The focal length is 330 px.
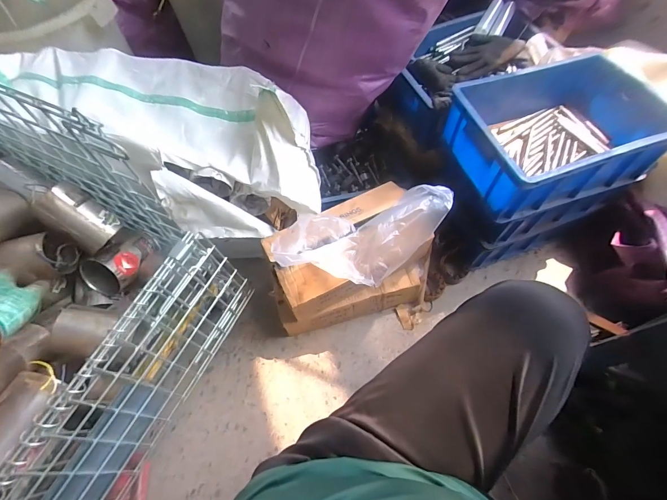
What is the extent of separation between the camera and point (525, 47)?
34.64 inches

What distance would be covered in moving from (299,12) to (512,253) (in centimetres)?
82.0

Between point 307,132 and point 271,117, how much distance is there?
16.3 cm

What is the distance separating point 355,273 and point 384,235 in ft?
0.317

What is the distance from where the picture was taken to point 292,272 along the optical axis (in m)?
0.683

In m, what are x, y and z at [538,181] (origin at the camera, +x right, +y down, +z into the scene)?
(0.371, -0.124, 0.595)

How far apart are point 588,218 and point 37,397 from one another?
1241mm

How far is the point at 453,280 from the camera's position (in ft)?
3.102

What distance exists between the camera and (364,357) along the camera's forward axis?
87.7 centimetres

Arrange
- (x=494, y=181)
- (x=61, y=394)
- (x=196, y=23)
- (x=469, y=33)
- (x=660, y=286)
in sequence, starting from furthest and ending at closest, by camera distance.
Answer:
(x=196, y=23), (x=469, y=33), (x=660, y=286), (x=494, y=181), (x=61, y=394)

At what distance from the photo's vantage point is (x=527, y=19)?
35.60 inches

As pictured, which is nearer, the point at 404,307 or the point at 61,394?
the point at 61,394

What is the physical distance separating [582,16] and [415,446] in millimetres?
1164

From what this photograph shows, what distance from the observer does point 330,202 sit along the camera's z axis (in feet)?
2.924

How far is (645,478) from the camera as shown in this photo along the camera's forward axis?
609 mm

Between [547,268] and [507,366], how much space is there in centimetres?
73.6

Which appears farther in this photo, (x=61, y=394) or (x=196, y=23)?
(x=196, y=23)

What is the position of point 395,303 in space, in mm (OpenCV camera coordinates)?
(172, 148, 908)

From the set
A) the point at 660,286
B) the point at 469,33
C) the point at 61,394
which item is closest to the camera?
the point at 61,394

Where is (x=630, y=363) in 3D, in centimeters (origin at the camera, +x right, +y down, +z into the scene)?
(58.2, 22.2, 64.5)

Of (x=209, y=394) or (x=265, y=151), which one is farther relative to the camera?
(x=209, y=394)

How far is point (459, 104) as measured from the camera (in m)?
0.726

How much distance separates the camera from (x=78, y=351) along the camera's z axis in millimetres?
574
